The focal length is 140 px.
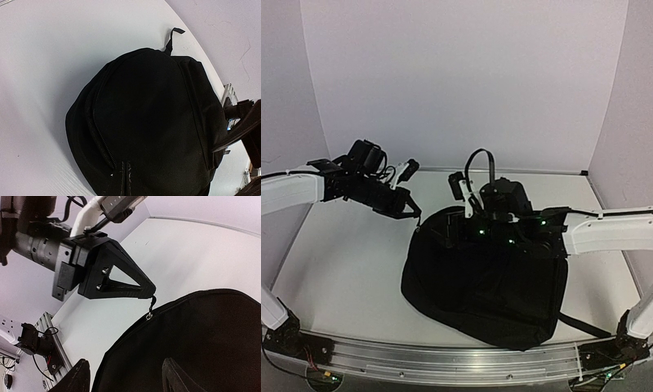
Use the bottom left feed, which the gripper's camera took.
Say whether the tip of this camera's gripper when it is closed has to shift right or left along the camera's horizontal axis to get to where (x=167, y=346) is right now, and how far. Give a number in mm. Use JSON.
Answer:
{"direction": "right", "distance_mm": 57}

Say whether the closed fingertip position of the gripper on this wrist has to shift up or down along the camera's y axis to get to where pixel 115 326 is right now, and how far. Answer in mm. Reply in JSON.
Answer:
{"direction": "down", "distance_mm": 40}

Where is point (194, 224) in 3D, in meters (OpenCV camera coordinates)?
(0.275, -0.288, 0.486)

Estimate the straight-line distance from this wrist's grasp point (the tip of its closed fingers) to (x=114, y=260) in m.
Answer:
0.097

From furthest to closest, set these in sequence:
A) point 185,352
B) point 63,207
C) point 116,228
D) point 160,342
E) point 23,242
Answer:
point 116,228
point 63,207
point 160,342
point 185,352
point 23,242

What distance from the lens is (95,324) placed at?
0.434m

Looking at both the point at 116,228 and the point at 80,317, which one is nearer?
the point at 80,317

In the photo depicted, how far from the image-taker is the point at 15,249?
142 millimetres

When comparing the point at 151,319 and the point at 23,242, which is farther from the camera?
the point at 151,319

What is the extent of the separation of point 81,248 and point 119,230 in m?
0.595

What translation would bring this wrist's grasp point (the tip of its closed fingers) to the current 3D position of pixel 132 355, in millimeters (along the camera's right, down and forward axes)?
(6, 42, 110)

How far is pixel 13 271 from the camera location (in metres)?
0.416

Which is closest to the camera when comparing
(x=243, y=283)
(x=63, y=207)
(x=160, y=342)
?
(x=160, y=342)

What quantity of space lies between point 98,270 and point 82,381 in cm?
10.4

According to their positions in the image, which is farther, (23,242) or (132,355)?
(132,355)

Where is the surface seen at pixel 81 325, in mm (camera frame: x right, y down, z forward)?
(-160, 107, 461)

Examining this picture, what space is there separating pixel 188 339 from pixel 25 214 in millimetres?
265

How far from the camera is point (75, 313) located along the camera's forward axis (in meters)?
0.508

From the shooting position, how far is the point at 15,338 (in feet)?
0.989

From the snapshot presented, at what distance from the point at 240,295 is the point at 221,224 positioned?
18.09 inches

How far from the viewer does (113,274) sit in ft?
1.734

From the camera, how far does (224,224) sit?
0.429 m

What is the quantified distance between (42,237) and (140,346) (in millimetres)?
200

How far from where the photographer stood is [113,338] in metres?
0.374

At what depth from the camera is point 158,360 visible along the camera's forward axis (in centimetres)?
19.0

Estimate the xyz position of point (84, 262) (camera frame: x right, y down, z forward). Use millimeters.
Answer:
(-37, -27, 115)

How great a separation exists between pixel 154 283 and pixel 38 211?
0.354 meters
